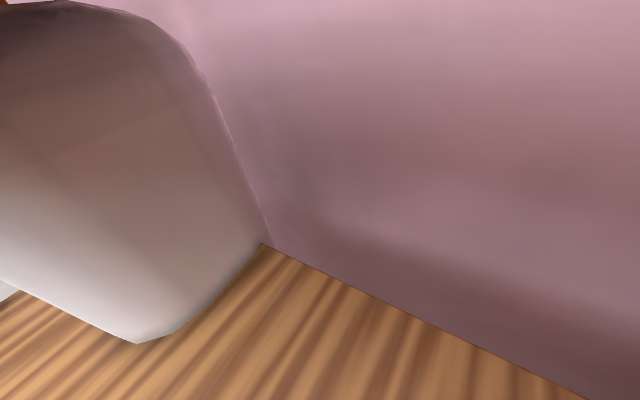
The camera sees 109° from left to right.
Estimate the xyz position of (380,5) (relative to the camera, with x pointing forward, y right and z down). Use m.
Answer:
(0.365, 0.096, -0.309)

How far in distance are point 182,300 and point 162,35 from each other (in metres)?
0.377

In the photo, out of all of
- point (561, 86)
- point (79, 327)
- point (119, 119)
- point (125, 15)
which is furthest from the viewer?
point (79, 327)

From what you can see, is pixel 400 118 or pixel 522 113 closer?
pixel 522 113

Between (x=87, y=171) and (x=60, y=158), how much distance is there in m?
0.022

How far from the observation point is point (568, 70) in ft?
1.001

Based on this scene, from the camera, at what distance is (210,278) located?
40.1 centimetres

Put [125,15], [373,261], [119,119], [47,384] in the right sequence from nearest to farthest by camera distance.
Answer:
1. [119,119]
2. [125,15]
3. [47,384]
4. [373,261]

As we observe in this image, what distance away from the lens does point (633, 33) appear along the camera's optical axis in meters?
0.262

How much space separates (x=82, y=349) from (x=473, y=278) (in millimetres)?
852

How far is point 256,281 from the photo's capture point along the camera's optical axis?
17.13 inches

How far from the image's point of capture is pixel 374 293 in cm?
98.3

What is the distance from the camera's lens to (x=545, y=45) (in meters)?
0.302

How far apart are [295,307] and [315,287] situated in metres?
0.047

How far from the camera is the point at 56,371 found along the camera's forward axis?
0.362 meters

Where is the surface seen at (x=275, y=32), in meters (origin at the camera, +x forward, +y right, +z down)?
(0.485, -0.094, -0.353)

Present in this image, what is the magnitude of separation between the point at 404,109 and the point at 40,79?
48.1 cm

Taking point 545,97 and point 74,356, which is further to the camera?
point 74,356

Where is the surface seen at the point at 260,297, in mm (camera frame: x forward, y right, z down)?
(410, -106, 174)

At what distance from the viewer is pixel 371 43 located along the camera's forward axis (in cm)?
40.5

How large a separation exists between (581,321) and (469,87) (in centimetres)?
61.4

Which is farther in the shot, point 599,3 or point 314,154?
point 314,154

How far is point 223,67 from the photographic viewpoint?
0.624m
